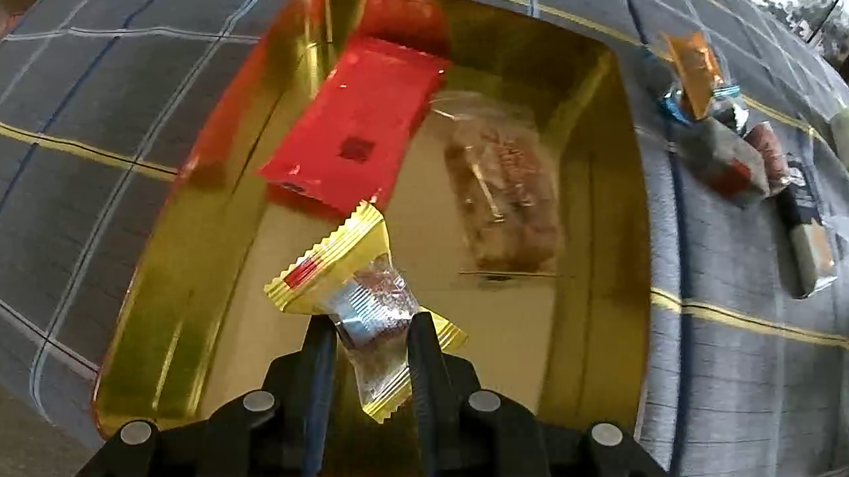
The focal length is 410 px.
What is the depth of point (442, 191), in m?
0.193
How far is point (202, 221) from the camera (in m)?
0.161
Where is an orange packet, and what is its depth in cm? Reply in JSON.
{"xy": [694, 71], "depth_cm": 21.3}
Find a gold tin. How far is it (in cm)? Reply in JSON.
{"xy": [214, 195], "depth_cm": 16.7}
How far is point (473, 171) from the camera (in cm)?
17.8
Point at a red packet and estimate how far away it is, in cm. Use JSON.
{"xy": [358, 132], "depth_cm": 18.9}
